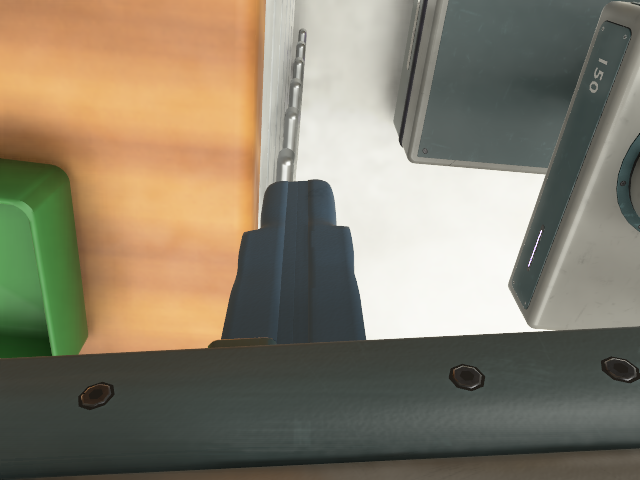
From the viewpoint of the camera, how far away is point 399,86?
1.140 meters

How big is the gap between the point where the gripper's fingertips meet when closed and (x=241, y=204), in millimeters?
169

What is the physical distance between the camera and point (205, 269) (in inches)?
13.77

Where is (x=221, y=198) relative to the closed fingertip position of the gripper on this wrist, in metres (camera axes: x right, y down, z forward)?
(-0.055, -0.016, 0.159)

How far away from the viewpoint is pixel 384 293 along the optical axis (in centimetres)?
148.6

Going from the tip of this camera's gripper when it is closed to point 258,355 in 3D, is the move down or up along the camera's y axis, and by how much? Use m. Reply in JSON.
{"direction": "down", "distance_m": 0.027}

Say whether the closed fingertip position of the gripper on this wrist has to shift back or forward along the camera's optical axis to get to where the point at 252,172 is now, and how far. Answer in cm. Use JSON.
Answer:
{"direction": "forward", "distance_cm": 15.8}

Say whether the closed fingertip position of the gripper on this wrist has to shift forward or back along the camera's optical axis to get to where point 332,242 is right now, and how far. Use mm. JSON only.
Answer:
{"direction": "back", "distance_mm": 38}

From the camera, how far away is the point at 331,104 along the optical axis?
1202 millimetres

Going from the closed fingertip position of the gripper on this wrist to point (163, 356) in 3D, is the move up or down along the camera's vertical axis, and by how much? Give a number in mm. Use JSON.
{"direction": "down", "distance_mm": 27}

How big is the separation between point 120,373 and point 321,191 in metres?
0.087

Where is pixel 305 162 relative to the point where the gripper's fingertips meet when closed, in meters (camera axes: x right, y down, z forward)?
(-0.029, -0.180, 1.113)

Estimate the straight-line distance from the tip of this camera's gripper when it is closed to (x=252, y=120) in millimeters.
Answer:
155

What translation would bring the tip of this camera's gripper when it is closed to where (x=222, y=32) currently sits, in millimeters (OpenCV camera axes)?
(-45, -99, 109)

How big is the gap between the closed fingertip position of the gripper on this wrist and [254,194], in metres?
0.175

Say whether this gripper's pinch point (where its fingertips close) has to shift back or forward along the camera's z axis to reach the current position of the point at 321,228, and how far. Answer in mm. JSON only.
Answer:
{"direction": "back", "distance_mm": 33}

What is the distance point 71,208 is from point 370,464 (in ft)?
0.999

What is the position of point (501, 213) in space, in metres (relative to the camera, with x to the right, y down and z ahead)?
(0.471, -0.069, 1.352)

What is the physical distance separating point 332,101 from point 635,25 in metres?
0.794

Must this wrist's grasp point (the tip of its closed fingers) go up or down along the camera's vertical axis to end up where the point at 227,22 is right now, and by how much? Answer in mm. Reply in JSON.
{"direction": "up", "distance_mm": 103}
